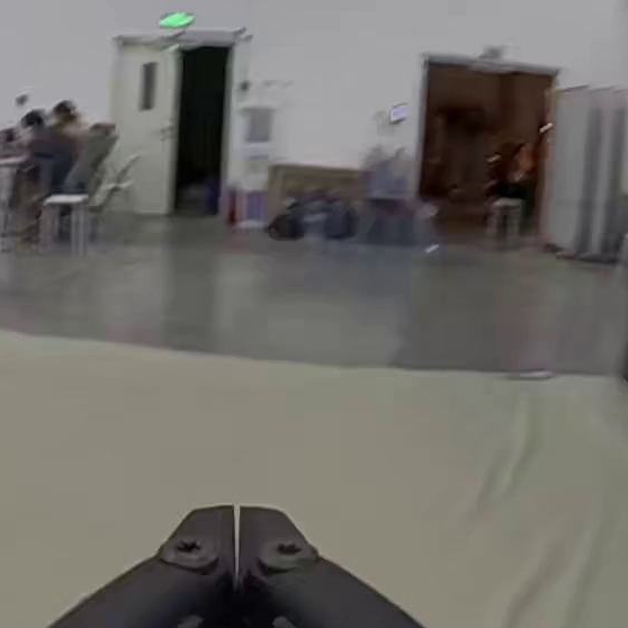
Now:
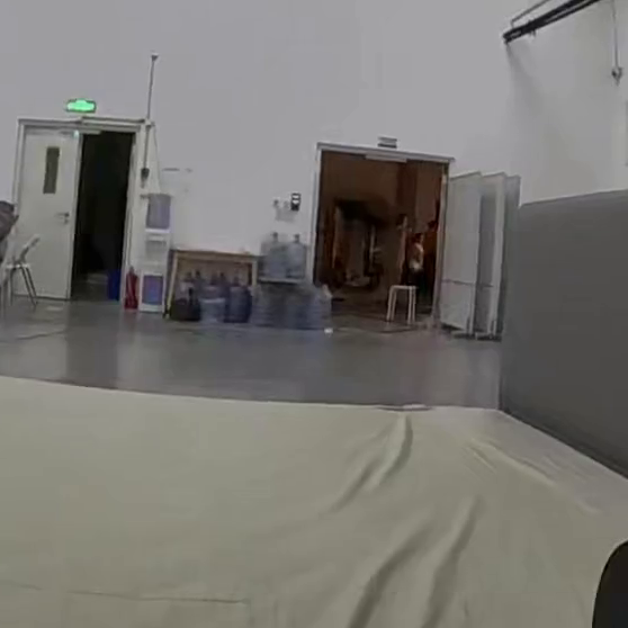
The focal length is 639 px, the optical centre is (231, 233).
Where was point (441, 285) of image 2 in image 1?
[546, 201]
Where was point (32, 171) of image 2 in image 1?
[128, 88]
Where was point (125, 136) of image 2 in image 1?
[222, 50]
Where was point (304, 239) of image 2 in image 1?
[408, 152]
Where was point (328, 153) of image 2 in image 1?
[432, 64]
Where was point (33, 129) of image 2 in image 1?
[128, 47]
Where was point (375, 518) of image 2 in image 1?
[507, 533]
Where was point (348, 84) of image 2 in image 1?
out of view
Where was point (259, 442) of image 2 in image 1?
[384, 426]
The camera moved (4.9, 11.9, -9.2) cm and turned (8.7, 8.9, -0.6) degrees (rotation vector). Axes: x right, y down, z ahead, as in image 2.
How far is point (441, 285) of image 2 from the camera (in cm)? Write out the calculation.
Same point in image 1: (546, 201)
Lens distortion: too large to triangulate
Depth by eye ~ 724.7 cm
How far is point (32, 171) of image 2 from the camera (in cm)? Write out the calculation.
Same point in image 1: (128, 88)
Lens distortion: too large to triangulate
Depth by eye ~ 721.3 cm
